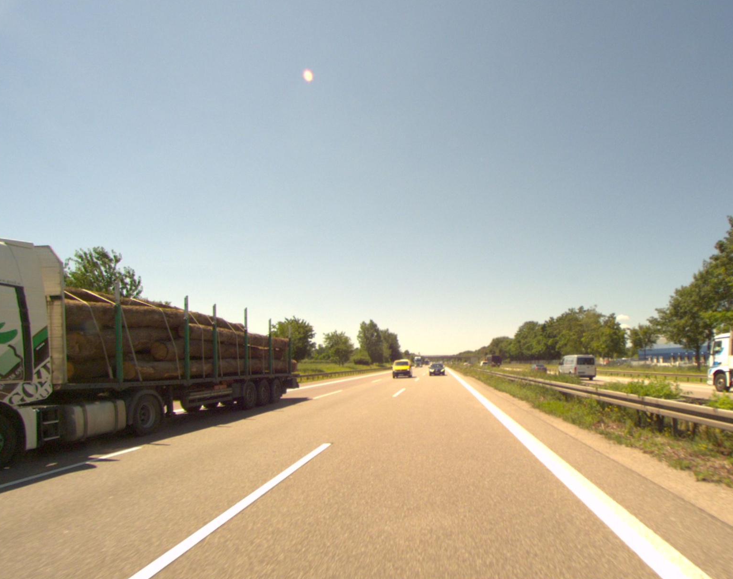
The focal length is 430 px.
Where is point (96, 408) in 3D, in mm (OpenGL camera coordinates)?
(-5500, -2584, -9781)

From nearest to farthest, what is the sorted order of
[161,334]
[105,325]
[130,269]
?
[105,325]
[161,334]
[130,269]

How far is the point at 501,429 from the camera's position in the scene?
939 cm

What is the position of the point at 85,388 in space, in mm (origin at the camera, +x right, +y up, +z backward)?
(-6019, -2289, -10416)

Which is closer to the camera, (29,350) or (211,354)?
(29,350)

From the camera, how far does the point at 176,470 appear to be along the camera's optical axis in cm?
742

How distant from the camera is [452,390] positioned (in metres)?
23.3

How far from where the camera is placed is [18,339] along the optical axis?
828 centimetres

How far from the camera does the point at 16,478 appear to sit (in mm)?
7572

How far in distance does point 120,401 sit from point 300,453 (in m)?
5.09

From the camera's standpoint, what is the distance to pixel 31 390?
8.33 metres

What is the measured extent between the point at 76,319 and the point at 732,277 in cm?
5907

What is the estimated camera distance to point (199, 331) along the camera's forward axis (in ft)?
44.9

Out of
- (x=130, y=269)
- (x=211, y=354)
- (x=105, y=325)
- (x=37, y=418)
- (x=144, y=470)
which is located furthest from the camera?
(x=130, y=269)

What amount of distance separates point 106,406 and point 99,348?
1.25m

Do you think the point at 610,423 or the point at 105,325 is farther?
the point at 105,325

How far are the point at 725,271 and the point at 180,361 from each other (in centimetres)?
6300

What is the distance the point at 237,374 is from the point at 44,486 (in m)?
9.13

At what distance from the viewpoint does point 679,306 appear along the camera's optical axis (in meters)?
54.9

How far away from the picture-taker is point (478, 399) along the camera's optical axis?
17070mm

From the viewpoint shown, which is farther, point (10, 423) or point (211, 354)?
point (211, 354)

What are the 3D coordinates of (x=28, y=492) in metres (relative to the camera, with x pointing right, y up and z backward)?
(-4.72, -2.95, -6.63)

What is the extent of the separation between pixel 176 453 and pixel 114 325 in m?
3.76
